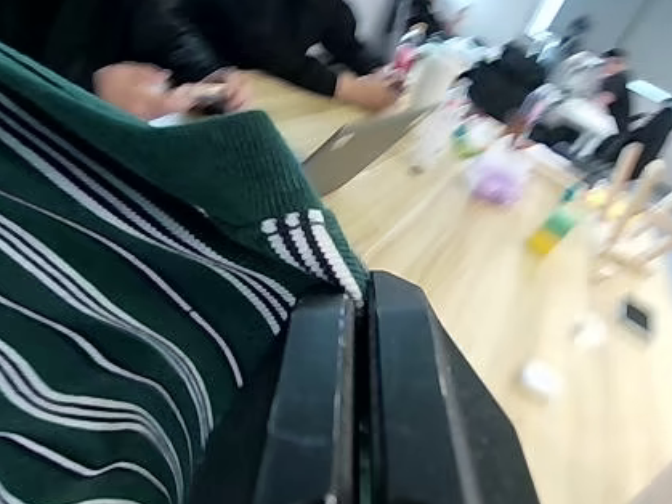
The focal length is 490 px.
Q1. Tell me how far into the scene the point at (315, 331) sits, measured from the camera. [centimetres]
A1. Around 7.0 centimetres.

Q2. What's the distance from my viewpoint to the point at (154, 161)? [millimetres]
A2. Around 82 millimetres.

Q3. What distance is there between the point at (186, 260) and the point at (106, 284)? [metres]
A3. Around 0.026 metres.

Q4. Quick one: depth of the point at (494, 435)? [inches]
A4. Around 2.3 inches.

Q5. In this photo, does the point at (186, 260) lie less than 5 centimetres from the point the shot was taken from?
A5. No.

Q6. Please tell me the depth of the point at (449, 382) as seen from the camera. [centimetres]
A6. Around 6.4 centimetres.

